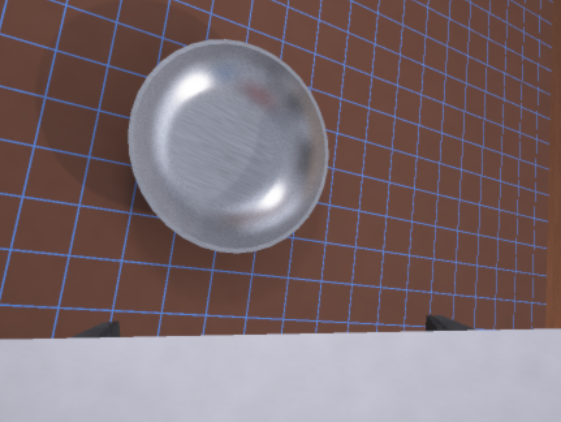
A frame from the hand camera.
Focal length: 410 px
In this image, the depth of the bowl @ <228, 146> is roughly 29.4 cm.
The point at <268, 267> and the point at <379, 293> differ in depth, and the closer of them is the point at <268, 267>.
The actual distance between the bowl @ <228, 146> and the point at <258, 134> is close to 2.7 cm.
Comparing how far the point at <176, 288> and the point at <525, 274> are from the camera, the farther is the point at <525, 274>.
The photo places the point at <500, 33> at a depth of 46.0 cm.
